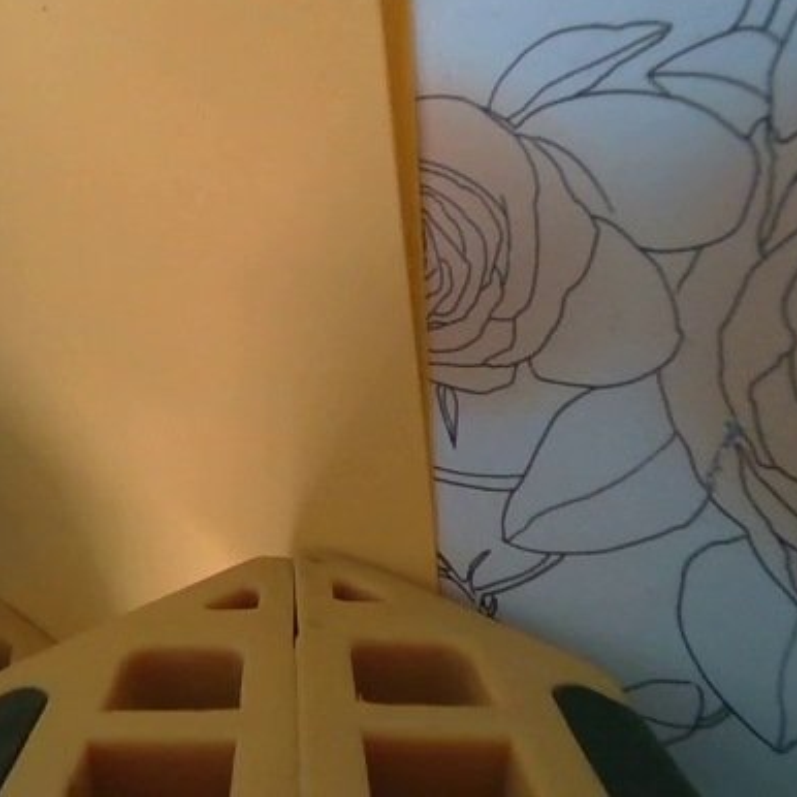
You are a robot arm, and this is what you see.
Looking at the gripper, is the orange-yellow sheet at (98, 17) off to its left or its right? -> left
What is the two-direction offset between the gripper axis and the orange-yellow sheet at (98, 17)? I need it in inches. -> 0.9 inches left / 2.4 inches up
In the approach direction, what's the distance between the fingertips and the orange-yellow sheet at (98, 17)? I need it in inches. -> 0.9 inches
